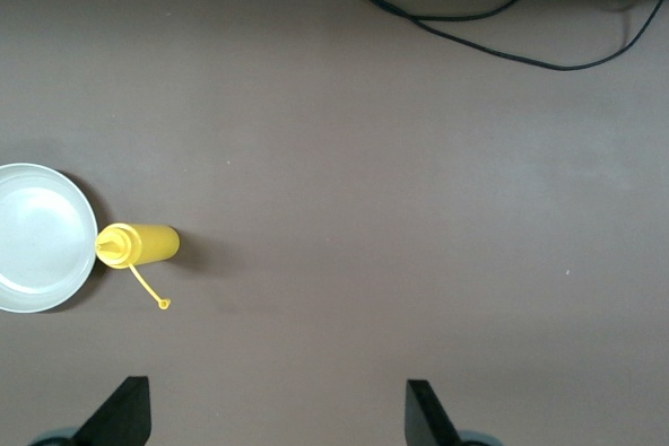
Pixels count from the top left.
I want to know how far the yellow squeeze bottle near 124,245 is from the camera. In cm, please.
About 44.6 cm.
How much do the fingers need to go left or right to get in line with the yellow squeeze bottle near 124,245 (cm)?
Left: 17.6 cm.
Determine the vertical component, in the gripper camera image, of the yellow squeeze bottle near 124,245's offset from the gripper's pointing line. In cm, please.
Up: 1.1 cm.
